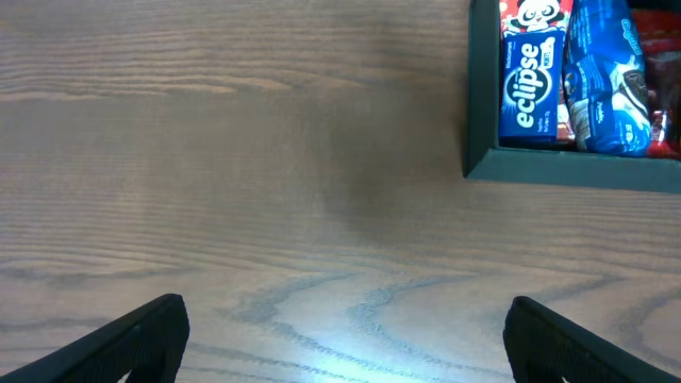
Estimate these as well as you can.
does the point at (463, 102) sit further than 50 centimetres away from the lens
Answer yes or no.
No.

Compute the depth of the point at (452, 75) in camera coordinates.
33.4 centimetres.

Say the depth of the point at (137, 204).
34.4 centimetres.

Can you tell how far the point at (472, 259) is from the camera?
29.4 centimetres.

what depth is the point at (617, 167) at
23.5 centimetres.

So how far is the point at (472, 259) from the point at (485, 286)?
2.5 centimetres.

